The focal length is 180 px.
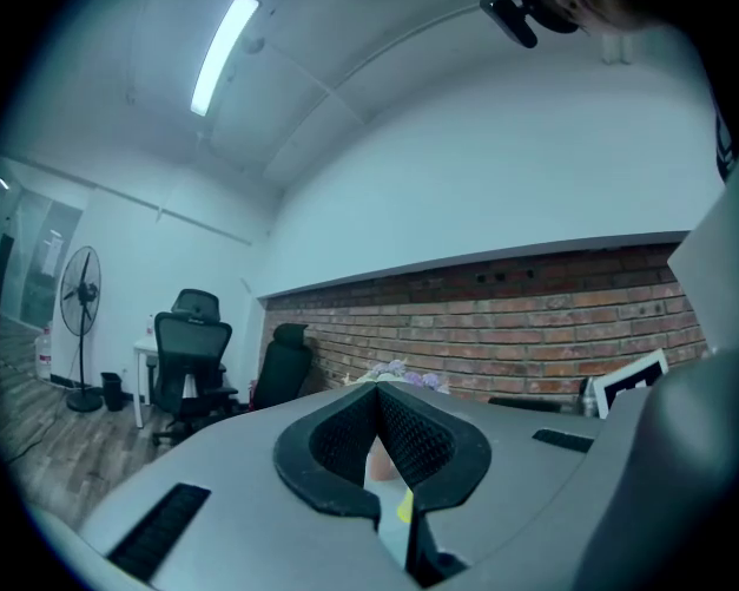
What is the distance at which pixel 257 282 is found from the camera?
215.2 centimetres

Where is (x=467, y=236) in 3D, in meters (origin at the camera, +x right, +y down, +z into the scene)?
(0.362, -0.219, 0.595)

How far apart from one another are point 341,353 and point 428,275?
0.688m

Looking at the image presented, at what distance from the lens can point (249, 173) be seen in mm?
2063

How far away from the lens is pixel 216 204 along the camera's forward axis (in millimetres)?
1756

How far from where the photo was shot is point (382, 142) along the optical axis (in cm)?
110.8

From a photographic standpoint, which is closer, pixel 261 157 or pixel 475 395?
pixel 475 395

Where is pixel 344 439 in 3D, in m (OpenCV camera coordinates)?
(-0.013, 0.074, 0.077)

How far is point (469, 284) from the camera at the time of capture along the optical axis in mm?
685

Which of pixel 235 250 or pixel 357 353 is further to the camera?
pixel 235 250

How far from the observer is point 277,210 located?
7.953 ft

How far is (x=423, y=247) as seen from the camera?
708 millimetres

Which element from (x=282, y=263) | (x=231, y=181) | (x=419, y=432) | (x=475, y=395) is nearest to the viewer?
(x=419, y=432)

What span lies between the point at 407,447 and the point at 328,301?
1240mm

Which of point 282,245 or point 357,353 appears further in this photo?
point 282,245

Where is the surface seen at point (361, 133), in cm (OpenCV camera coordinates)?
(-8.7, -156.2, 137.4)

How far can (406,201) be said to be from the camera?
82.5 centimetres

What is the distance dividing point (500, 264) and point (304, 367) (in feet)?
3.767

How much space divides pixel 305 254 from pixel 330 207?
1.392ft

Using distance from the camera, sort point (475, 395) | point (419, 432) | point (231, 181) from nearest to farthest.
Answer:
point (419, 432)
point (475, 395)
point (231, 181)

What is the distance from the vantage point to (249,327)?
6.473 feet

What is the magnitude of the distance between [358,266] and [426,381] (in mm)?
674

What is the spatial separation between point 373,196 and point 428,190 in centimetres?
37.7
